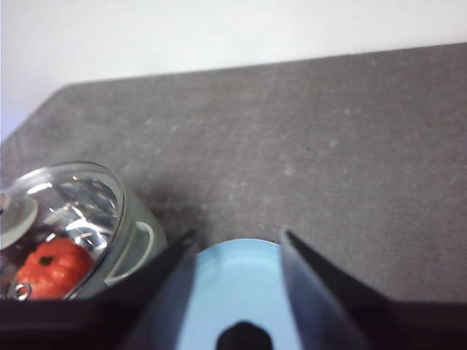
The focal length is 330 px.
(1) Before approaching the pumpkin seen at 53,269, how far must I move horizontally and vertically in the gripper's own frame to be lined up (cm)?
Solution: Left 20.8 cm; down 16.2 cm.
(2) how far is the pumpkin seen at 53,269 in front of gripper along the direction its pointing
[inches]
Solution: 7.6 in.
